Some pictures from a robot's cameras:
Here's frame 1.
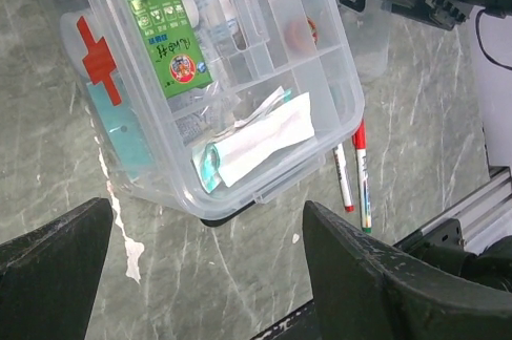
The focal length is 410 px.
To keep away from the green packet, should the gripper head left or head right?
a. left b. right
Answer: b. right
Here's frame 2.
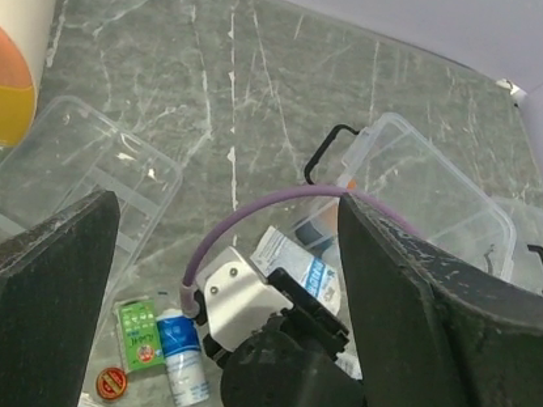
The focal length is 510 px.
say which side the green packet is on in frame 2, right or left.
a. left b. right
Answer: a. left
